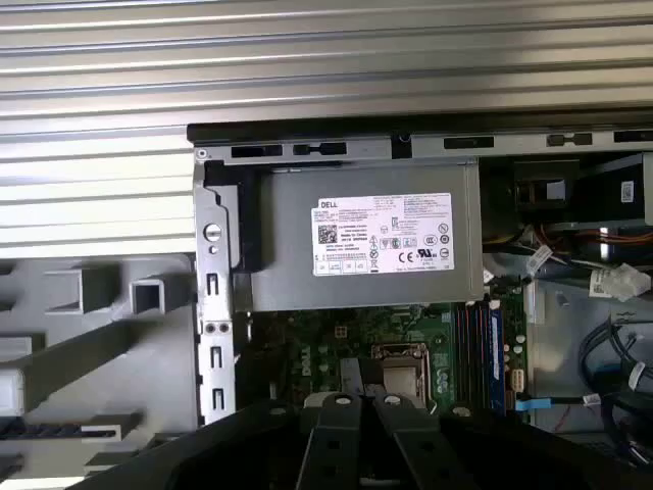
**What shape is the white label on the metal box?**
Rectangular

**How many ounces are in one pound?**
16 ounces

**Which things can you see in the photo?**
There is a computer case, a power supply, a green circuit board, cables, a ridged metal surface, a grey tray-like part and a dark gripper.

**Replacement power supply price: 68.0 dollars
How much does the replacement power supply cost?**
68.0 dollars

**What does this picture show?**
It shows an opened desktop computer on a ridged metal surface, seen from above with a dark gripper reaching in at the bottom.

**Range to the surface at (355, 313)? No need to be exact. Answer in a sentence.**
As far as I can tell, the surface at (355, 313) is 14 in from the camera.

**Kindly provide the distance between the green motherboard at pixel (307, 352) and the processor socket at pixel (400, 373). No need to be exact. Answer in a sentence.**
The green motherboard at pixel (307, 352) and the processor socket at pixel (400, 373) are 3 in apart.

